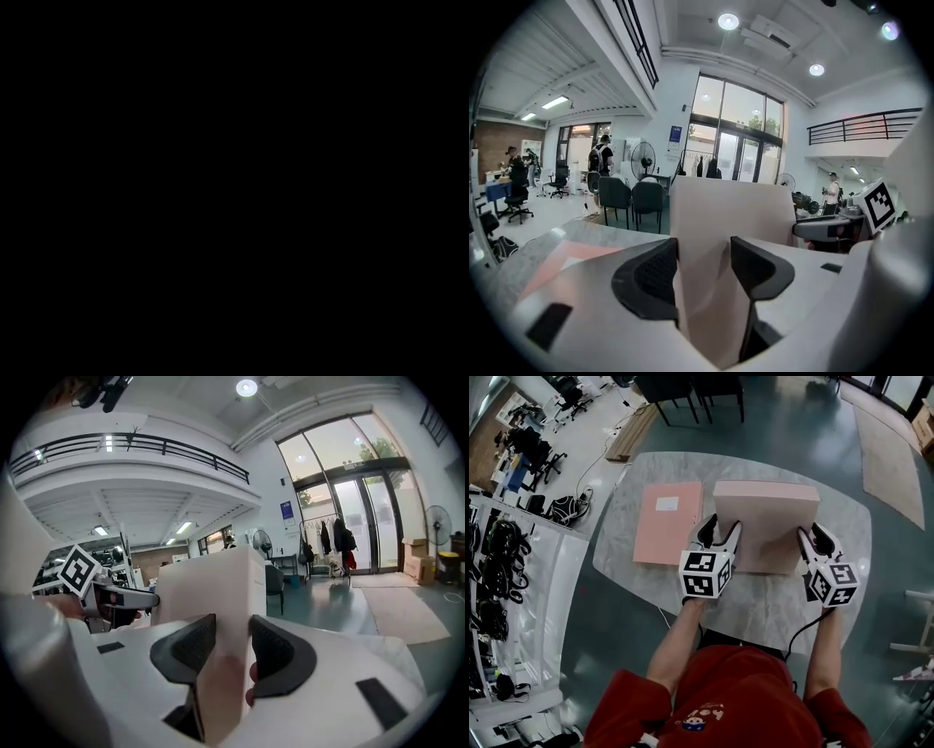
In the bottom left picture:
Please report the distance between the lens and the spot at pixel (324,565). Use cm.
~227.2 cm

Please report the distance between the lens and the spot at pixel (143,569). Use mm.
~4659 mm

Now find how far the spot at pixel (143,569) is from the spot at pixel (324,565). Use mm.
~7304 mm

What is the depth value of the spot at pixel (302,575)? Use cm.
~258.9 cm

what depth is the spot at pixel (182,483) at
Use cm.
~148.9 cm

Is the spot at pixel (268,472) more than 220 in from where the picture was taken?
No

